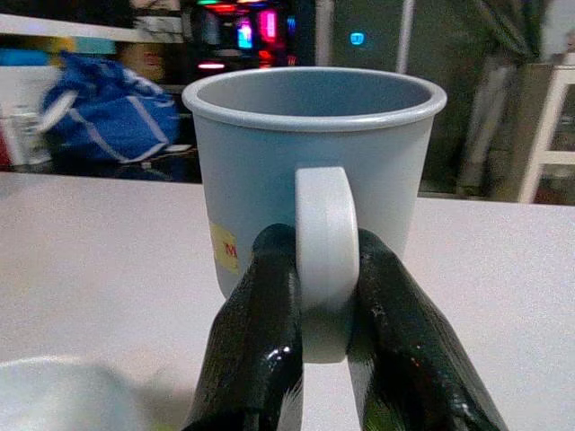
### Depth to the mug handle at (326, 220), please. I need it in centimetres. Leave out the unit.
7

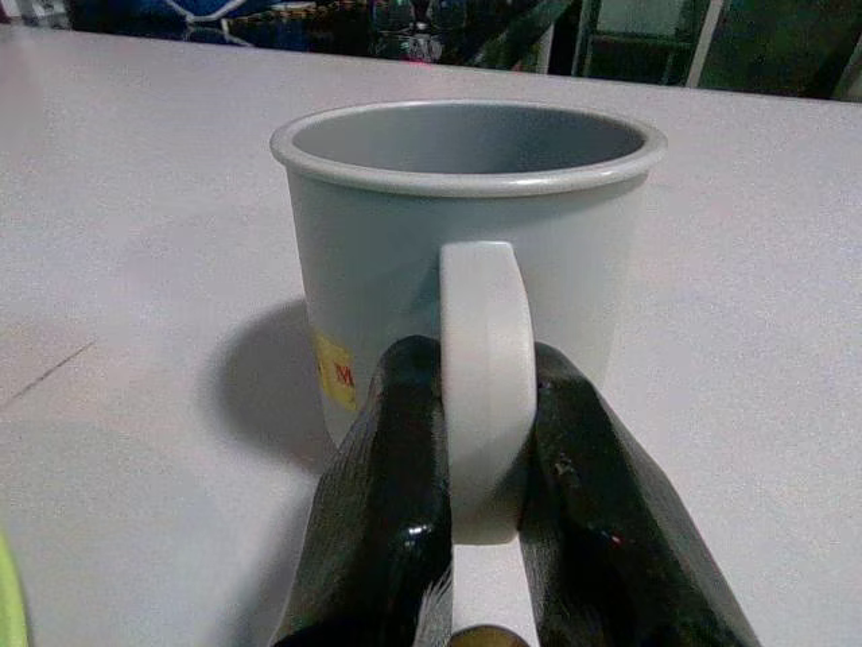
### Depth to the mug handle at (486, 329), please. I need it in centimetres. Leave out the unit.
7

